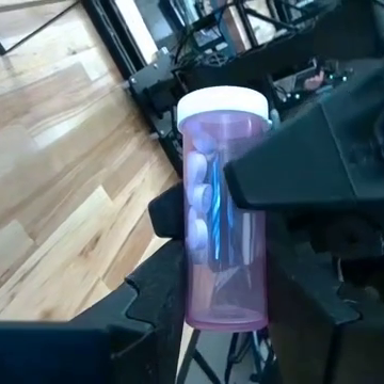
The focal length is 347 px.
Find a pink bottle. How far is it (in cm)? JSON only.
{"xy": [225, 215], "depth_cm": 9.6}
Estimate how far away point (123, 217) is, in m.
0.543
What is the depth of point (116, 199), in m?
0.541
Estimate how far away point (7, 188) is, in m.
0.387
